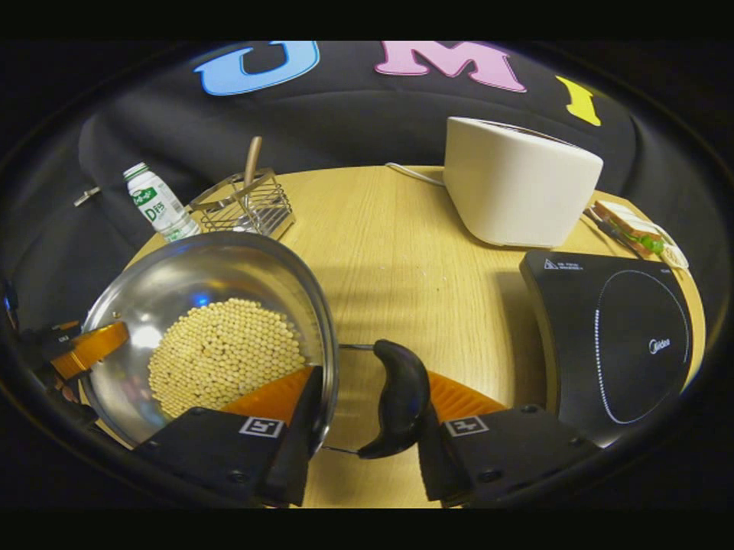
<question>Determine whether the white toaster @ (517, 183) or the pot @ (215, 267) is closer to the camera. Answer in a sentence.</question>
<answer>Of the white toaster @ (517, 183) and the pot @ (215, 267), the lower depth value goes to the white toaster.</answer>
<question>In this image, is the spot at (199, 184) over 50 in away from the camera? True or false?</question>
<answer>false</answer>
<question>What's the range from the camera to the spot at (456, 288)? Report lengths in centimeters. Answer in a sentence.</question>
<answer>Relative to the camera, the spot at (456, 288) sits at a depth of 20.5 cm.</answer>
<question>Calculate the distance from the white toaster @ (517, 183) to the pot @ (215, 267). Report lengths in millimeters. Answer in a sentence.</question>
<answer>The actual distance between the white toaster @ (517, 183) and the pot @ (215, 267) is close to 290 mm.</answer>
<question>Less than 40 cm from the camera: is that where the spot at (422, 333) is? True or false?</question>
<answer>true</answer>
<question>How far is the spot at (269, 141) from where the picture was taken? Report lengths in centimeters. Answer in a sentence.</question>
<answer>In this image, the depth of the spot at (269, 141) is roughly 45.1 cm.</answer>
